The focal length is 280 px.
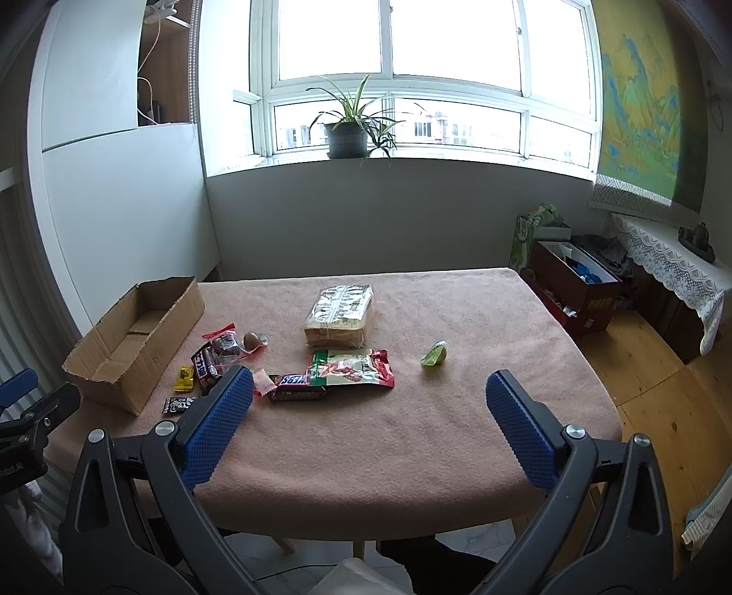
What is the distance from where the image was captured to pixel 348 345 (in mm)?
360

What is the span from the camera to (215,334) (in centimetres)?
36.2

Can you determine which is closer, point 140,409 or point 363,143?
point 140,409

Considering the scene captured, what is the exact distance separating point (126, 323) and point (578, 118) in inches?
97.37

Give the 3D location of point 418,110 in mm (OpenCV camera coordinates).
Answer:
(291, -1017, 1348)

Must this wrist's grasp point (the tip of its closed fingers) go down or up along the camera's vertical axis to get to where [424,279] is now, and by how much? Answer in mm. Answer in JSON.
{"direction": "up", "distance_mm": 53}

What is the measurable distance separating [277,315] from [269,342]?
0.209 feet

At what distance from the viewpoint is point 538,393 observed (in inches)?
10.52

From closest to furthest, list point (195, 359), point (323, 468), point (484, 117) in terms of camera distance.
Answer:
point (323, 468), point (195, 359), point (484, 117)

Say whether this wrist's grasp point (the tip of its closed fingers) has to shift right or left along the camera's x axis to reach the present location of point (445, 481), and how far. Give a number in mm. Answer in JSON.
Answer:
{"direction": "right", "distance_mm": 68}

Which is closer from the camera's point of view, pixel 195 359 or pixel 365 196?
pixel 195 359

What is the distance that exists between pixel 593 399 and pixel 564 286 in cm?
56.1

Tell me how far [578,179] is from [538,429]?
1194 millimetres

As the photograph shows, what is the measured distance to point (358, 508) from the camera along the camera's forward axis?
0.182 metres

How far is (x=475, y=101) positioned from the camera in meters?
1.291

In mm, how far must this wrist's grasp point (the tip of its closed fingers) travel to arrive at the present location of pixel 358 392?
184

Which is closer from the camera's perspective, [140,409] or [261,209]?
[140,409]

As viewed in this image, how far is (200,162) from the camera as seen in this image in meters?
0.749

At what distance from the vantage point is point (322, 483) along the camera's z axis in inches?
7.94

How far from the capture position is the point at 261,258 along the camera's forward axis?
3.120ft

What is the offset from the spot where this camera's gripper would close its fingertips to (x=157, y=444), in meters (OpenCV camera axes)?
(-0.059, 0.006, -0.077)

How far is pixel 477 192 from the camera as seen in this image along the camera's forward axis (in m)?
0.866

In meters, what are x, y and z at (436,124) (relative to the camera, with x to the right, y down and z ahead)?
(0.396, -0.950, 1.394)

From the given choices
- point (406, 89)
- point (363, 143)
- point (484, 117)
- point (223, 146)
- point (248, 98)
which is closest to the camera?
point (363, 143)

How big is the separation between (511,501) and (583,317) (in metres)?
0.686

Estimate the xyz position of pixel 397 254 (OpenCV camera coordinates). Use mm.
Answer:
(103, -121, 967)

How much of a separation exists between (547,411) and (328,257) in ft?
3.029
